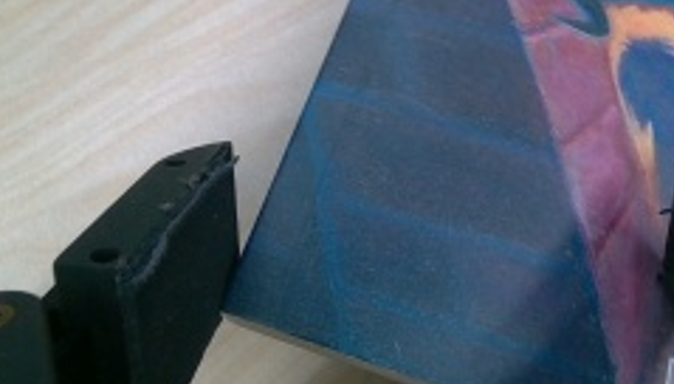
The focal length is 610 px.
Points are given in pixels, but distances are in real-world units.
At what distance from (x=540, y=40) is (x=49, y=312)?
84 mm

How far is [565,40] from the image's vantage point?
0.10 meters

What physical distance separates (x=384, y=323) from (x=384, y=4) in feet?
0.18

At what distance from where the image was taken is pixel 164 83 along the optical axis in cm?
17.5

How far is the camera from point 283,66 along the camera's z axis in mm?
180

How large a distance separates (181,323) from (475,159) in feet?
0.16

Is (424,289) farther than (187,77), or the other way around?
(187,77)

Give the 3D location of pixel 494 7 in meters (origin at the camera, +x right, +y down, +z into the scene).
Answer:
(0.029, -0.033, 0.107)

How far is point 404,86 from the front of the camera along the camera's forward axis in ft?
0.33

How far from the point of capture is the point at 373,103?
99 mm

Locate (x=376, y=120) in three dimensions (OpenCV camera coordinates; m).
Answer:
(0.007, -0.012, 0.098)

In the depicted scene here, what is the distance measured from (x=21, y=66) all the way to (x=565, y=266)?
153mm

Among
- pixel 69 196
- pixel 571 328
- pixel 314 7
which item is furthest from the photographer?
pixel 314 7

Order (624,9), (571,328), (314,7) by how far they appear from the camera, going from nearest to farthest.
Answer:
1. (571,328)
2. (624,9)
3. (314,7)

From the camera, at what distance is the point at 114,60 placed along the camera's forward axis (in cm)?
17.7

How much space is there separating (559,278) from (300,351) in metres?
0.08

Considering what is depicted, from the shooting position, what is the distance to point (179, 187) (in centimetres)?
8.2

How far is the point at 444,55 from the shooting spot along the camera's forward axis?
101 mm

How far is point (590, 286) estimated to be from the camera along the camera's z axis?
0.293 feet

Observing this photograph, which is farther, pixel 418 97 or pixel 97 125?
pixel 97 125

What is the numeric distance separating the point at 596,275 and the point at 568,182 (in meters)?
0.01

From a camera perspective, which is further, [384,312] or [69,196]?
[69,196]

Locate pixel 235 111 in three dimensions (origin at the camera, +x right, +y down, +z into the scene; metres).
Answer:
(-0.028, -0.023, 0.174)
